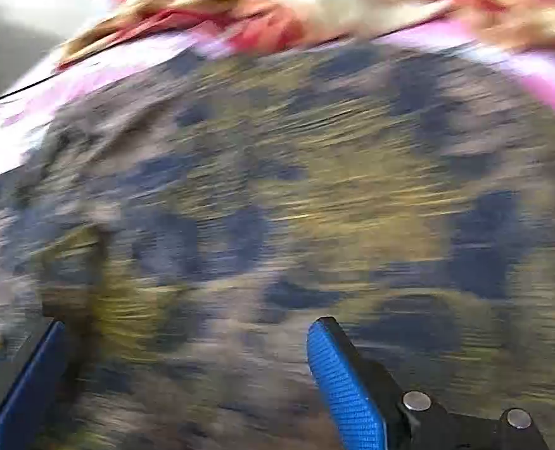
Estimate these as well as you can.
What's the camera's distance to the spot at (110, 222)?
[A] 15 cm
[B] 23 cm
Answer:
B
The spot at (437, 337) — depth?
[A] 16 cm
[B] 30 cm
Answer:
A
whether the spot at (374, 328) is farther from the viewer than the spot at (274, 151)
[A] Yes
[B] No
Answer:
B
Let me check the distance from the spot at (54, 258) to the spot at (274, 151).
[A] 33 cm
[B] 69 cm
[C] 15 cm
Answer:
C
how far between the spot at (142, 146) and the spot at (413, 252)
[A] 5 cm
[B] 19 cm
[C] 2 cm
[D] 9 cm
Answer:
B
Estimate how far from the lens the spot at (142, 146) is.
[A] 25 cm
[B] 101 cm
[C] 51 cm
Answer:
A
